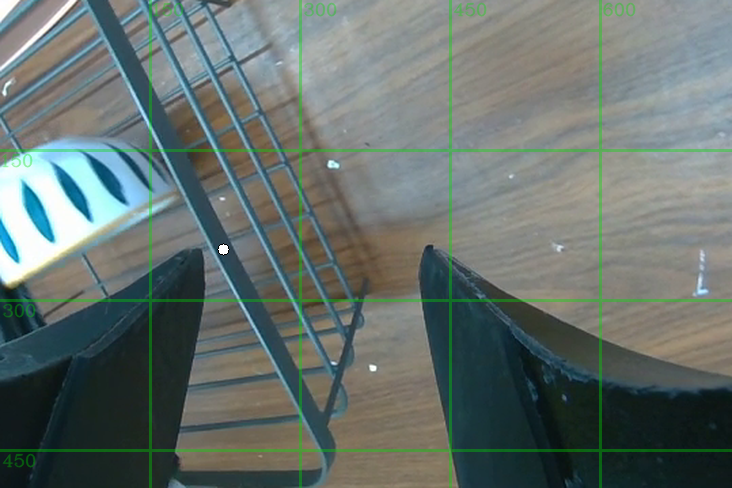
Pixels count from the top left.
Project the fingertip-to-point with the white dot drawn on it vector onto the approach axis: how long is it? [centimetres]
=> 2.9 centimeters
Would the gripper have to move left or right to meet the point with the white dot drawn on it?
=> left
